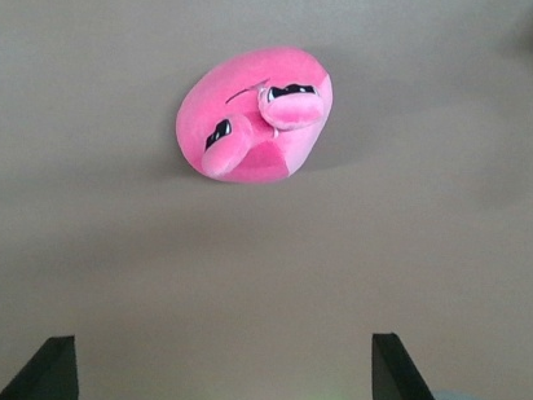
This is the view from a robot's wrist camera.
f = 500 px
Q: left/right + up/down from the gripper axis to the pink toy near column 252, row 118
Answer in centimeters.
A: It's 0.9 centimeters right and 6.2 centimeters up.
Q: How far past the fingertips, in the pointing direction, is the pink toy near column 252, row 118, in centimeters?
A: 32.5 centimeters from the fingertips.
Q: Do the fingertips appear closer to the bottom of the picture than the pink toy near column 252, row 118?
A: Yes.
